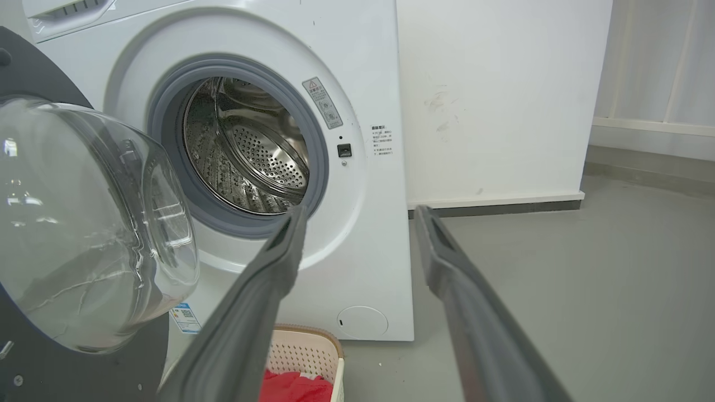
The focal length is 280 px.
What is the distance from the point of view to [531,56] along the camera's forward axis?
0.873m

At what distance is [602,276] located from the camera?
2.484 feet

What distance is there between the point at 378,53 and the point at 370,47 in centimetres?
1.4

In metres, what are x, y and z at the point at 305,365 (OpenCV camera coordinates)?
(-0.105, 0.362, 0.583)

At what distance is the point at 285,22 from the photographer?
38.2cm

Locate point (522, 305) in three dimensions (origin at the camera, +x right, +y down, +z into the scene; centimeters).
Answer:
(44.3, 28.6, 71.5)

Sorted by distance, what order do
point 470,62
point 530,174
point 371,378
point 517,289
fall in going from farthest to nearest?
point 530,174 > point 470,62 > point 517,289 > point 371,378

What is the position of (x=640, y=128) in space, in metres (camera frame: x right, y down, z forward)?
(1.408, -0.336, 1.289)

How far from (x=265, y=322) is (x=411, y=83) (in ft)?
3.277

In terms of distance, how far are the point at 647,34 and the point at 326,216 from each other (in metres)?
1.645

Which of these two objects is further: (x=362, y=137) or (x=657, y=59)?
(x=657, y=59)

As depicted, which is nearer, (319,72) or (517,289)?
(319,72)

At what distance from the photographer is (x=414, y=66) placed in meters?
0.927

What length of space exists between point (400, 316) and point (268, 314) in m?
0.587

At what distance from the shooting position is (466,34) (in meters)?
0.870

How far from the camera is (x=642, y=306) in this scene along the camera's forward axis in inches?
25.65

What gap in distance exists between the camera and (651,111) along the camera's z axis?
1240 mm

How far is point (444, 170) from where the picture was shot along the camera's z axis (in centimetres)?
106.1

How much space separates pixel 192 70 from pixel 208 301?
1.676 feet

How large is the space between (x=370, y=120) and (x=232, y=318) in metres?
0.387

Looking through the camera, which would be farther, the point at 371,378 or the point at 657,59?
the point at 657,59

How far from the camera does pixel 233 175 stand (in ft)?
2.820

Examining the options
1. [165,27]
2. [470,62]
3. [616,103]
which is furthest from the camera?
[616,103]
